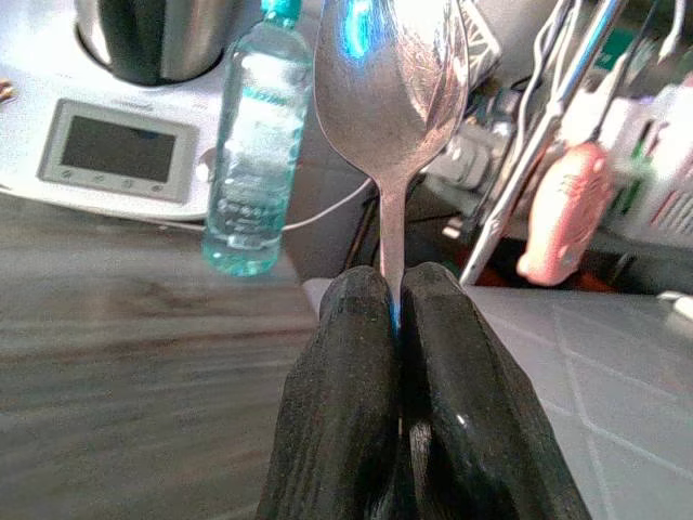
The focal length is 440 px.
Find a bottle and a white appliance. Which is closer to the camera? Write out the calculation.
Bottle: at (267, 87), depth ≈ 31.1 cm
White appliance: at (92, 141), depth ≈ 38.9 cm
Depths: 31.1 < 38.9
Closer to the camera: bottle
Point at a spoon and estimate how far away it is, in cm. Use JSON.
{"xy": [391, 56], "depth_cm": 11.2}
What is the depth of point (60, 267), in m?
0.32
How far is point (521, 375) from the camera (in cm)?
6.6
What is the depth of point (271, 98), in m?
0.32
